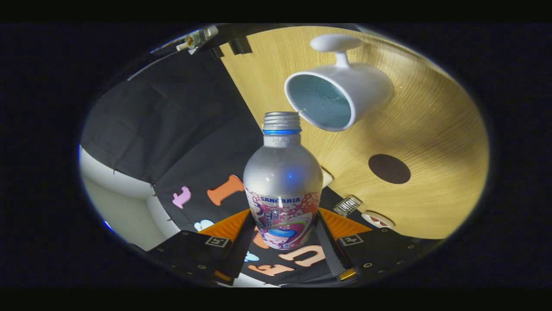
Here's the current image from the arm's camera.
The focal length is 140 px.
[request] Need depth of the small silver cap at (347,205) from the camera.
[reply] 18.6 in
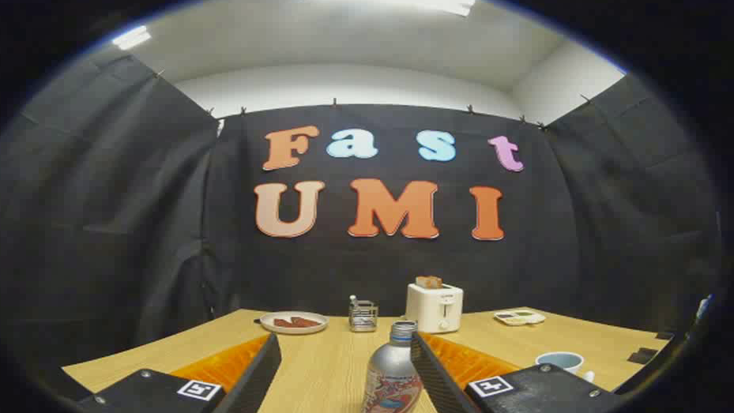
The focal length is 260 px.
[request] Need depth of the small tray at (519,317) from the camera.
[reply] 25.3 in
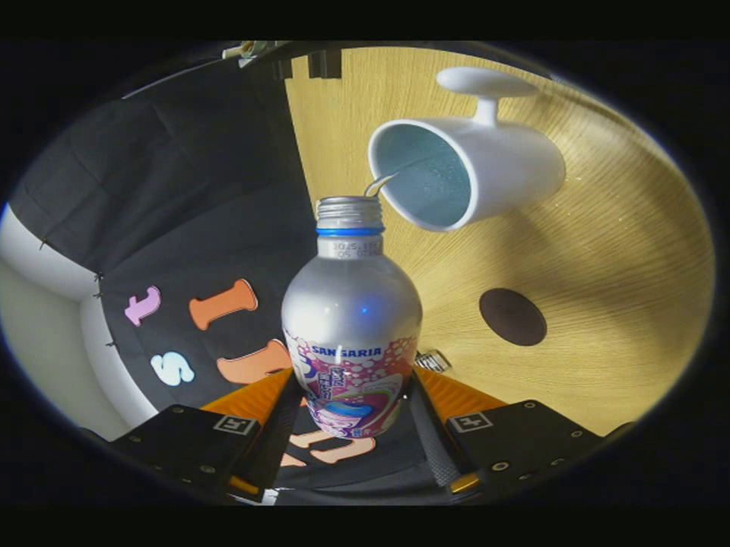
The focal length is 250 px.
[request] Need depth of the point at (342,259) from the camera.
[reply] 3.9 in
